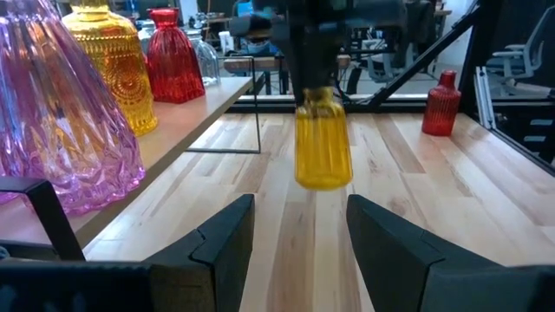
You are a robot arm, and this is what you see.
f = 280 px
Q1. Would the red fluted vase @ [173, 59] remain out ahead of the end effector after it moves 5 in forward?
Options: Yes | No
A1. Yes

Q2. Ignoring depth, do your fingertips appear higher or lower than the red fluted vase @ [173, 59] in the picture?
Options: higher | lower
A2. lower

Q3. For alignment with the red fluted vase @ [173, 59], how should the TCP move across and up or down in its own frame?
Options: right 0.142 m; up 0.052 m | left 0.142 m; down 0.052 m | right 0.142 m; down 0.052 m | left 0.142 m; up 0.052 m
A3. left 0.142 m; up 0.052 m

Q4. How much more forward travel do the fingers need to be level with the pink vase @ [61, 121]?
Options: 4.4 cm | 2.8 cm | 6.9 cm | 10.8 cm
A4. 4.4 cm

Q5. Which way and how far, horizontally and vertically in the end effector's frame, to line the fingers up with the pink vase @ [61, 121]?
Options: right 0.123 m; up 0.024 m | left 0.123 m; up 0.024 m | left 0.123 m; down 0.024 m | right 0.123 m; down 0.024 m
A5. left 0.123 m; up 0.024 m

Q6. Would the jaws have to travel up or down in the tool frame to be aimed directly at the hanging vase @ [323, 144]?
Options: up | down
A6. down

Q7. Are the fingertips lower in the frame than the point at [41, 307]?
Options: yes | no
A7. no

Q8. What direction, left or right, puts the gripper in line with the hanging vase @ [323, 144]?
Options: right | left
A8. right

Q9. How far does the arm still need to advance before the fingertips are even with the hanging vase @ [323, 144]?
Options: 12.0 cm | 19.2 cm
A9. 19.2 cm

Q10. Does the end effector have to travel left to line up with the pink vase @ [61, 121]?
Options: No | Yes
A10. Yes

